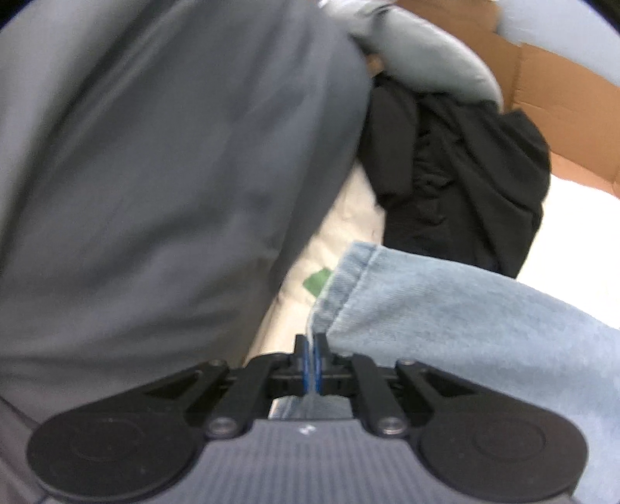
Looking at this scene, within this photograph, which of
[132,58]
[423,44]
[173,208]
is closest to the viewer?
[132,58]

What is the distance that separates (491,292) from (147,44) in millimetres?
255

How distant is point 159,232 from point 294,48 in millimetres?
175

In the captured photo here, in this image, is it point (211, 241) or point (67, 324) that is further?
point (211, 241)

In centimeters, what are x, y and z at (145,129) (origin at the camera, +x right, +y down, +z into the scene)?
(-8.5, -7.3, 12.3)

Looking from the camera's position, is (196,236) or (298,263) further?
(298,263)

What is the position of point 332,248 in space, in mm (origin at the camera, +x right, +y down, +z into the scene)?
(23, -17, 256)

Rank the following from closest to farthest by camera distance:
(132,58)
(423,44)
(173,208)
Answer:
(132,58)
(173,208)
(423,44)

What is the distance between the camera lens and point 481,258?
0.713ft

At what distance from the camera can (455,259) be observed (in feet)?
0.73

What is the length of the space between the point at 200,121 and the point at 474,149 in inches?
9.07

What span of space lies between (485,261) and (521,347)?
90 millimetres

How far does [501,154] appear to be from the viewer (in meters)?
0.21

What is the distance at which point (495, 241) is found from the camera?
0.21m

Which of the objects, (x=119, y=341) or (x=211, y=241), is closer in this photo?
(x=119, y=341)

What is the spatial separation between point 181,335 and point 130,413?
11.1 centimetres

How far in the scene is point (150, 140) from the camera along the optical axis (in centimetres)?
12.7

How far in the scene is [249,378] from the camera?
8.3 cm

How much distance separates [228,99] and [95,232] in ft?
0.38

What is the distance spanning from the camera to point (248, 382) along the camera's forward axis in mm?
80

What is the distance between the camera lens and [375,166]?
0.760 feet

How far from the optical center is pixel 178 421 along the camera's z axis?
0.06m

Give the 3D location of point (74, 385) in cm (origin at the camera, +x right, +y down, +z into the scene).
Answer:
(-12.3, 6.2, 10.6)
